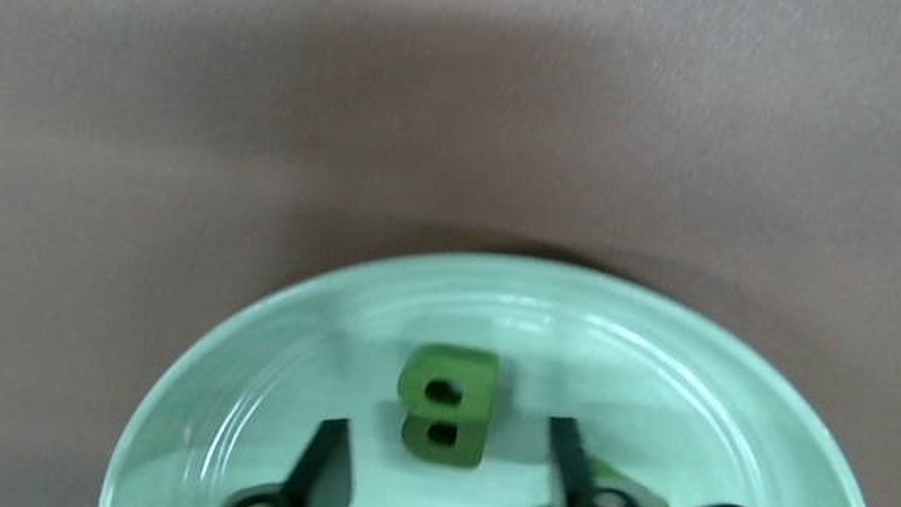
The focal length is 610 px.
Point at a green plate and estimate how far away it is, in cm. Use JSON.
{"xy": [676, 403], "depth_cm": 15.8}
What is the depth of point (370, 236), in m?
0.156
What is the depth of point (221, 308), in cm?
16.4
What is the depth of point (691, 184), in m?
0.148
